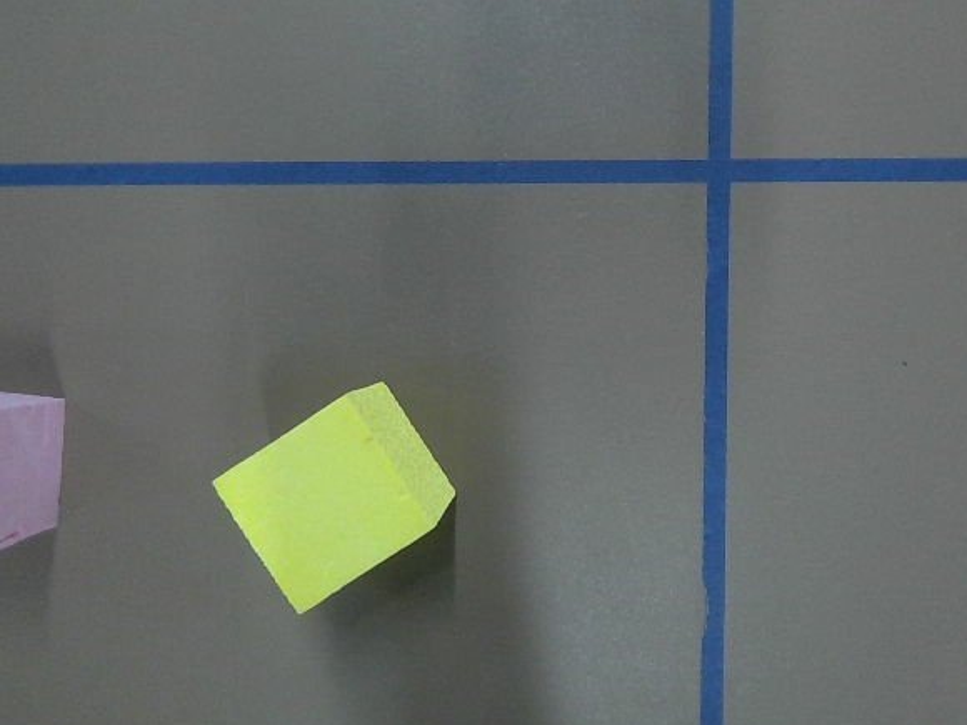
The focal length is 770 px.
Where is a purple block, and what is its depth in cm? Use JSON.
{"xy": [30, 420], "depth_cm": 33.3}
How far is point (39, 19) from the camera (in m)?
0.35
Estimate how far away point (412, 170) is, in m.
0.35
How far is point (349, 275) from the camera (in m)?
0.35
